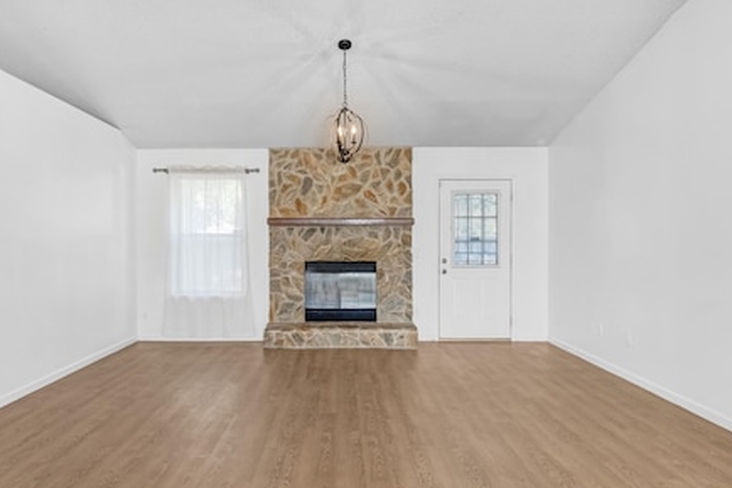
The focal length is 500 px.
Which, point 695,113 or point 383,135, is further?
point 383,135

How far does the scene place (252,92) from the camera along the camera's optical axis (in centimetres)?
518

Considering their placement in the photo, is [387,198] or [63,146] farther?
[387,198]

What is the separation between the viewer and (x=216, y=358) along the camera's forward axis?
5507mm

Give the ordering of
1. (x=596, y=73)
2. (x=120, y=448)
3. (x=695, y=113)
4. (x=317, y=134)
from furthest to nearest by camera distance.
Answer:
(x=317, y=134)
(x=596, y=73)
(x=695, y=113)
(x=120, y=448)

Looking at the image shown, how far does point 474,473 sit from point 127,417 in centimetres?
249

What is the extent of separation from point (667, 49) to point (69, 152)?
215 inches

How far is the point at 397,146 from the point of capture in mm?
6653

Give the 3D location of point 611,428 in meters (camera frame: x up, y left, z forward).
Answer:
(-1.28, -1.69, 3.59)

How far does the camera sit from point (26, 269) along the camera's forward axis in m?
4.06

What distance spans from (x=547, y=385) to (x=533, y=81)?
2.98 m

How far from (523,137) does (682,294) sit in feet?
9.87

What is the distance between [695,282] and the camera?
3963mm

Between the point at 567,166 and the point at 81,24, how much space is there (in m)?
5.30

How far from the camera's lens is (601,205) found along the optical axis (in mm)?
5374

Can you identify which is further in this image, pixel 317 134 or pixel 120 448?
pixel 317 134

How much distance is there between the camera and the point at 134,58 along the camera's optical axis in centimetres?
445

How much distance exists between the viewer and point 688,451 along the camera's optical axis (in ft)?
10.5

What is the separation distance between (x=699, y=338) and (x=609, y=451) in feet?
4.43

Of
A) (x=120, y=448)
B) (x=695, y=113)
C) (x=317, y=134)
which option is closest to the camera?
(x=120, y=448)

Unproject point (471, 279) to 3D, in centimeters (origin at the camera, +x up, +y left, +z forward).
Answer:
(-48, -138, 676)

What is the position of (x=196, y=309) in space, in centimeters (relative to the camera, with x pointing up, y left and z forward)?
(-87, 225, 643)

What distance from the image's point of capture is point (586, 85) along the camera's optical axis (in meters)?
5.27
